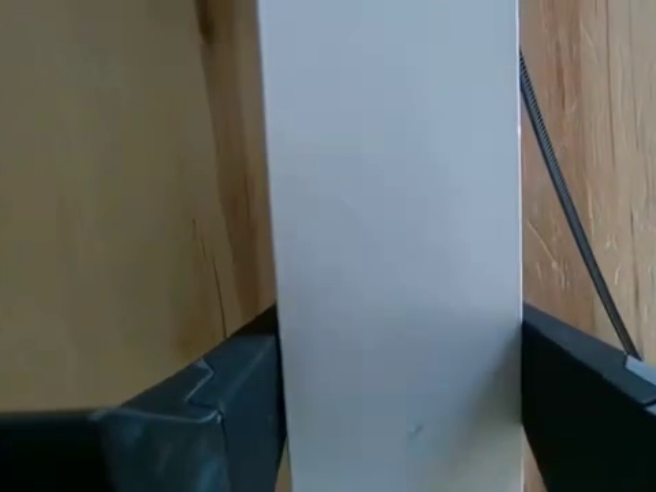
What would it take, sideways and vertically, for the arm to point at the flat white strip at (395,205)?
0.2 inches left and 1.4 inches up, then it's aligned.

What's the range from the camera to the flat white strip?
It's roughly 3.2 inches from the lens.

